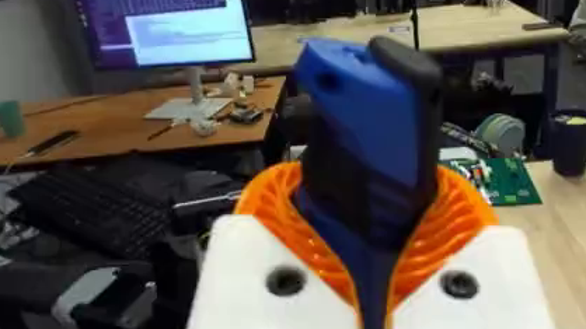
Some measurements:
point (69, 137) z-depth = 168.9 cm
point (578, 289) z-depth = 60.9 cm
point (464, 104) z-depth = 246.6 cm
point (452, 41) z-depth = 222.5 cm
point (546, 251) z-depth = 68.4 cm
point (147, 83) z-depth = 250.7 cm
